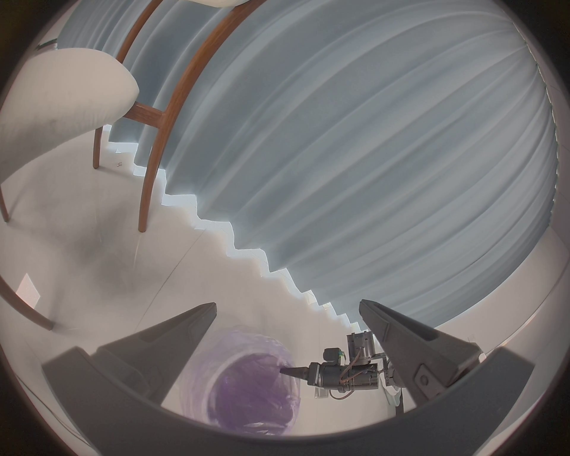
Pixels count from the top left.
Work out how far the spot at (374, 99) is from the camera's viewpoint. Roughly is fine. 336 mm, roughly.
Compared with the spot at (353, 326), is the spot at (194, 169) closer to the camera? Yes.
Range to the spot at (300, 158)? Roughly is fine. Roughly 472 mm from the viewpoint.
What's the camera's distance to the spot at (242, 224)? Roughly is fine. The camera is 597 mm from the spot at (242, 224).
Quick one: depth of the spot at (393, 144)? Roughly is fine. The camera is 387 mm from the spot at (393, 144).
